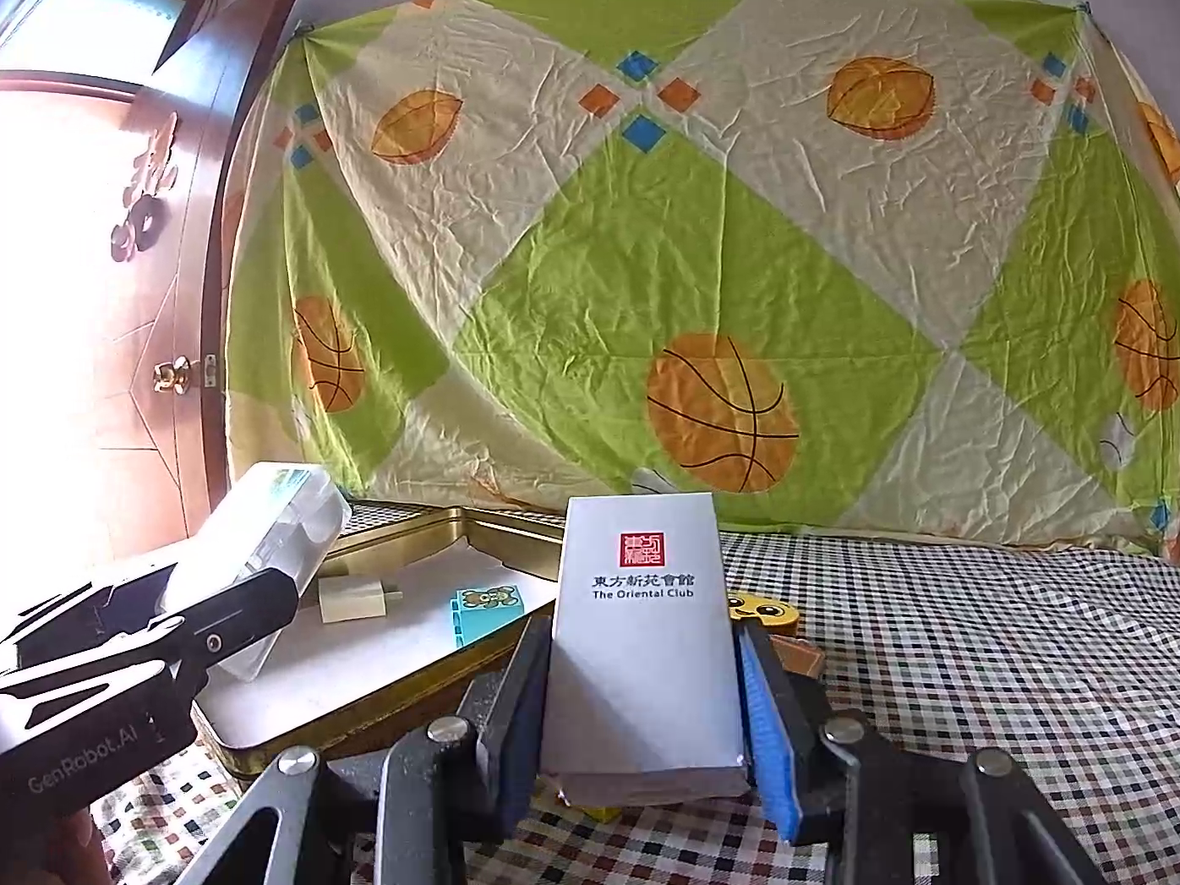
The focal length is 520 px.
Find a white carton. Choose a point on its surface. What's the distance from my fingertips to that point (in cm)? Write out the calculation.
Where the fingertips would meet: pixel (646, 639), depth: about 12.9 cm
White carton: pixel (642, 724), depth: about 9.4 cm
Ahead = object depth - fingertip depth = 9.4 - 12.9 = -3.5 cm
Right of the fingertips: about -0.1 cm
Down from the fingertips: about 0.8 cm
Total distance = sqrt(ahead^2 + right^2 + down^2) = sqrt((-3.5)^2 + (-0.1)^2 + 0.8^2) = 3.6 cm
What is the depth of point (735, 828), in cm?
16.7
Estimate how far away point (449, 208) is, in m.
0.509
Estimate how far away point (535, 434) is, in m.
0.570
